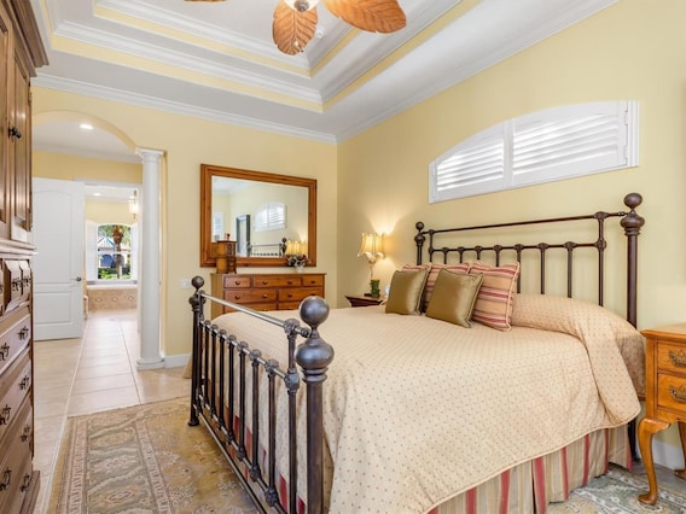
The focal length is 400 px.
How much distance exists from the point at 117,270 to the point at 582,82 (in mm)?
10736

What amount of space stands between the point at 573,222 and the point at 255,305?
3172mm

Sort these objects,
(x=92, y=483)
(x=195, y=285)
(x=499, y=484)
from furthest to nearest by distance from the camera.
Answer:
(x=195, y=285)
(x=92, y=483)
(x=499, y=484)

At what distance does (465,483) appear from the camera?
140 cm

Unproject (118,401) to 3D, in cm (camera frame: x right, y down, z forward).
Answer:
(-183, 118, 332)

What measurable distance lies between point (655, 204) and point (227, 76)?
371 cm

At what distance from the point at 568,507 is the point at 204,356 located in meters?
2.22

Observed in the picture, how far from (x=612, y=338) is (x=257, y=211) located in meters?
3.86

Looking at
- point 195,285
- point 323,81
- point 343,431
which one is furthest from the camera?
point 323,81

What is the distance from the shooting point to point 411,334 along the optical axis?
208 cm

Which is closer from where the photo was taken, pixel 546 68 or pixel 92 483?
pixel 92 483

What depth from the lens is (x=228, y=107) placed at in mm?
4417

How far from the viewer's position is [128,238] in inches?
409

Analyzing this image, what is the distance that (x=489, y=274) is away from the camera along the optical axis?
2.55 metres

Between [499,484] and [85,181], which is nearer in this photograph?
[499,484]

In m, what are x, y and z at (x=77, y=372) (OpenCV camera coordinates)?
(-2.72, 1.19, 4.18)

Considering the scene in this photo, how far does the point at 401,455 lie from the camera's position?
1.26 meters

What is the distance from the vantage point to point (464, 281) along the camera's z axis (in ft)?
8.22

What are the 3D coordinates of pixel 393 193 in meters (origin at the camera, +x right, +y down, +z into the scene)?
(0.55, -0.69, 4.33)

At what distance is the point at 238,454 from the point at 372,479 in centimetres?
98

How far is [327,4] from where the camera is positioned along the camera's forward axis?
2.14 meters

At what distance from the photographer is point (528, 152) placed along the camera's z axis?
9.47 feet
